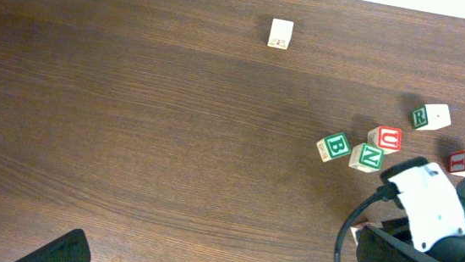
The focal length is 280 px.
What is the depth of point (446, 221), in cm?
24.4
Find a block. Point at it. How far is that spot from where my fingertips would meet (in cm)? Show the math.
Where the fingertips would meet: pixel (222, 243), depth ~ 9.5 cm
Block: pixel (430, 115), depth ~ 37.6 cm
Forward = object depth - fingertip depth = 37.6 - 9.5 = 28.1 cm
Right of the fingertips ~ 28.5 cm
Down from the fingertips ~ -7.5 cm
Total distance = sqrt(forward**2 + right**2 + down**2) = sqrt(28.1**2 + 28.5**2 + (-7.5)**2) = 40.7 cm
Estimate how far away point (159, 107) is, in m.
0.415
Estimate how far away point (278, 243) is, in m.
0.371
